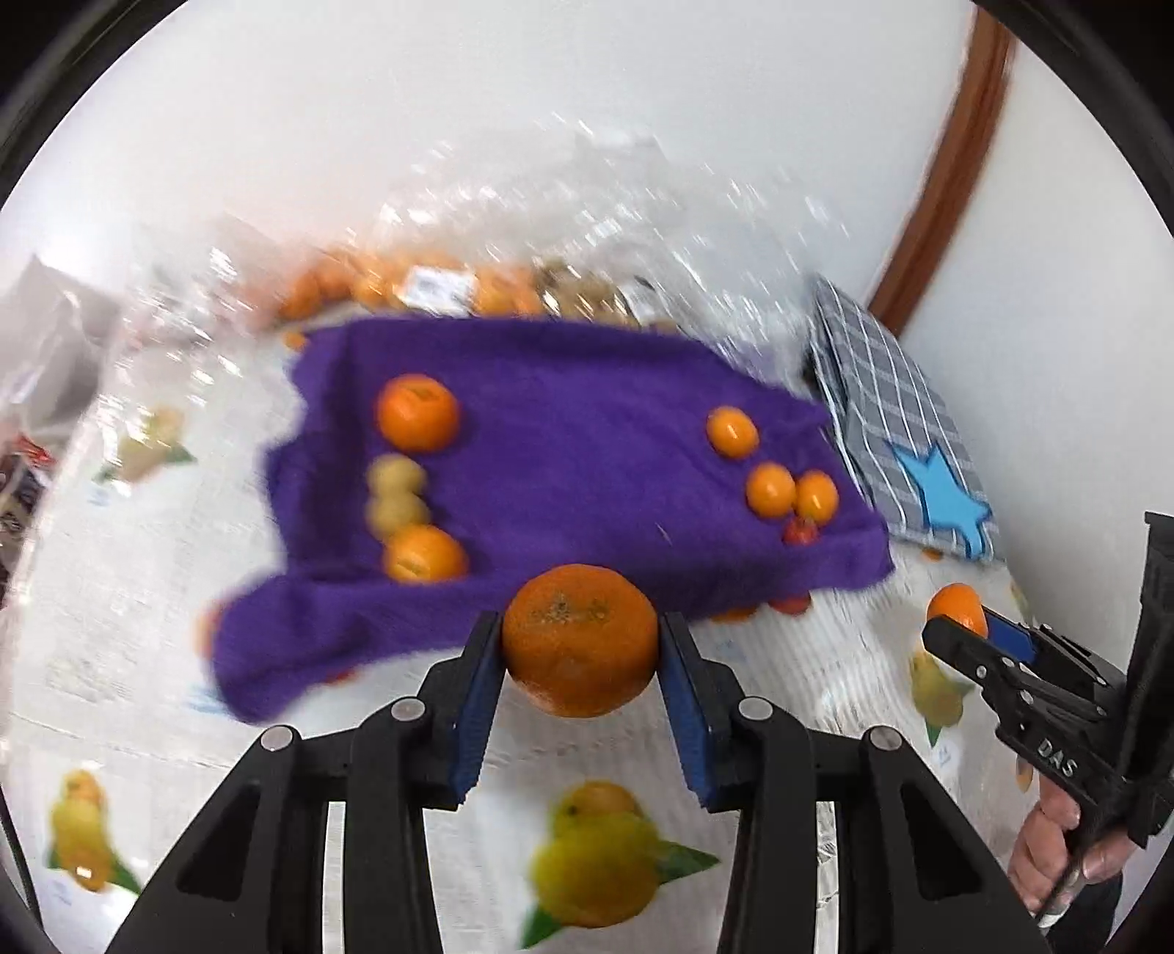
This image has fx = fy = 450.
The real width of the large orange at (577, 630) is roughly four centimetres.
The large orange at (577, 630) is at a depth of ten centimetres.
